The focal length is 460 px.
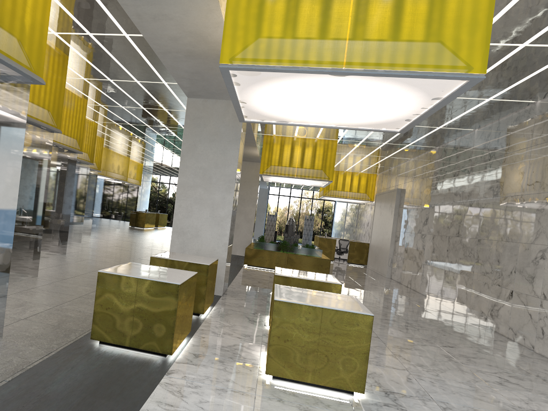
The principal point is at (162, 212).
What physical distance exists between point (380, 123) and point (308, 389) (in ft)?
15.6

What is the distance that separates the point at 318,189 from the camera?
152ft

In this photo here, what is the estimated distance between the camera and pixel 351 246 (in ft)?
95.3

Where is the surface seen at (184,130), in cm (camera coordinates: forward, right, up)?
(1285, 61, 231)

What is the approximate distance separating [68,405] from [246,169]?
2236 cm

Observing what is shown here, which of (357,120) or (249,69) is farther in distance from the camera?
(357,120)

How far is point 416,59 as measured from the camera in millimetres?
5384

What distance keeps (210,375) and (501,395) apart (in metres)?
4.58

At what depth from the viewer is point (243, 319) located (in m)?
9.94

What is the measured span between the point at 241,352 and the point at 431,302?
38.9ft

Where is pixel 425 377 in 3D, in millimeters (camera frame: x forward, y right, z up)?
(7364, 4226, -2662)

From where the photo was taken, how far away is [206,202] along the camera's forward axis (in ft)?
41.6

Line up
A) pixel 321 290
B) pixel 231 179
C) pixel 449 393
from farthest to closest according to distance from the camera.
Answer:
pixel 231 179 → pixel 321 290 → pixel 449 393

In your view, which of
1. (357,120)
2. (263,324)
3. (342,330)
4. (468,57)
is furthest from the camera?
(263,324)

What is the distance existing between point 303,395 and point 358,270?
70.4 ft

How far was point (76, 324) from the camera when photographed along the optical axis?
8.06 meters

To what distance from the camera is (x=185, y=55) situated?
935cm

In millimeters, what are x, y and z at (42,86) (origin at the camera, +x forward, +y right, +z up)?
(11001, -2904, 3023)

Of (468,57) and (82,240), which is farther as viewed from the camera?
(82,240)

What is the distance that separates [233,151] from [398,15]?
7.16 m

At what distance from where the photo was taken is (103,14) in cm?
911

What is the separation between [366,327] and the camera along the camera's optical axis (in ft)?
19.7

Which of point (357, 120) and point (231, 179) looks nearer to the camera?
point (357, 120)
